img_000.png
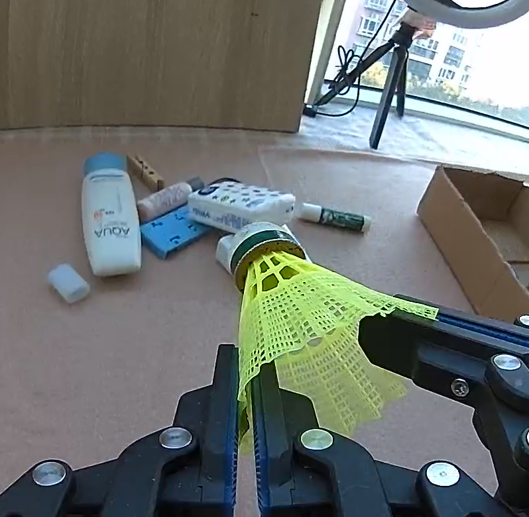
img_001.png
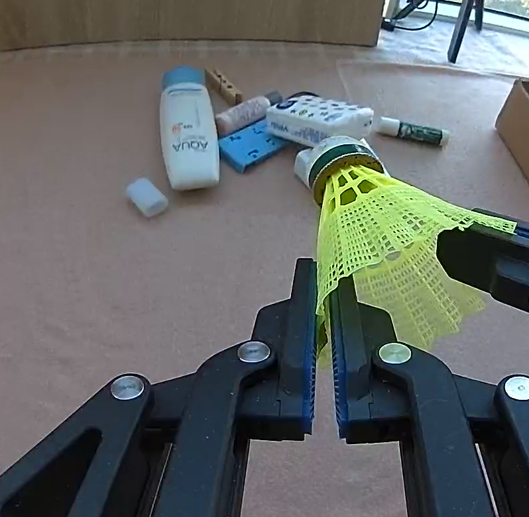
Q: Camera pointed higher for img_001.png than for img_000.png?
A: no
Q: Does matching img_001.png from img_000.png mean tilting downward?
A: yes
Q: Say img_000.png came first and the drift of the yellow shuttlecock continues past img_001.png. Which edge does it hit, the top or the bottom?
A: the top
